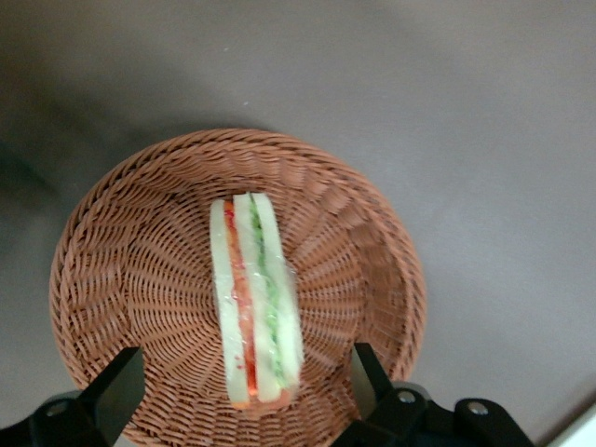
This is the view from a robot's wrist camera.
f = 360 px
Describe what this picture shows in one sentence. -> A wrapped sandwich with white bread and red and green fillings lies in a round brown wicker basket on a grey surface, with two black gripper jaws at the bottom edge.
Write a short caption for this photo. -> Wrapped sandwich in a wicker basket
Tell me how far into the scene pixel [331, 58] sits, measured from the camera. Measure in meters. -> 0.292 metres
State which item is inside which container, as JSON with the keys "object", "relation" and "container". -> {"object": "sandwich", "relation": "in", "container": "wicker basket"}
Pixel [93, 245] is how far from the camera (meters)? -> 0.278 metres
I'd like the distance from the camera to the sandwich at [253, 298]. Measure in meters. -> 0.234 metres
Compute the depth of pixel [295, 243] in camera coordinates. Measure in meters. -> 0.308 metres
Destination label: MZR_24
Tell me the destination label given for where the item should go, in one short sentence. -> The destination label is MZR_24.
